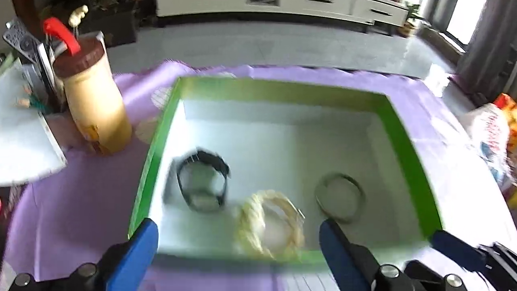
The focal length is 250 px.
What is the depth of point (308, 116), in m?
0.32
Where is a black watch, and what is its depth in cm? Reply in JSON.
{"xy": [200, 200], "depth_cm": 26.0}
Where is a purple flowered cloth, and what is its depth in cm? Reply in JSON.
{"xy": [66, 222], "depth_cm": 23.0}
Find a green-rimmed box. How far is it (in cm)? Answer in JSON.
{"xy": [279, 134], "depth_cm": 32.7}
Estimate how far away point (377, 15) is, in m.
1.59
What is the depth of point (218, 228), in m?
0.24
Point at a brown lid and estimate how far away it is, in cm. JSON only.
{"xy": [68, 65], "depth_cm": 20.0}
